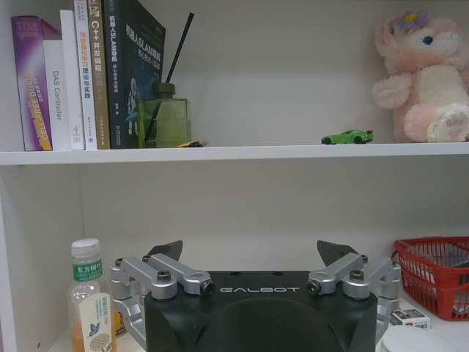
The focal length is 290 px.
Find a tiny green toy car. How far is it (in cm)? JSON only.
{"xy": [354, 136], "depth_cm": 46.4}
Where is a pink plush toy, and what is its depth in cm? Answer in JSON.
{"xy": [423, 50], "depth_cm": 55.2}
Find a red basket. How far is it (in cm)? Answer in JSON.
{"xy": [437, 254], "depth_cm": 70.4}
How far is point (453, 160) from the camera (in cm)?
69.9
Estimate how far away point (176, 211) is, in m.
0.663
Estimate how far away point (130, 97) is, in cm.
48.0
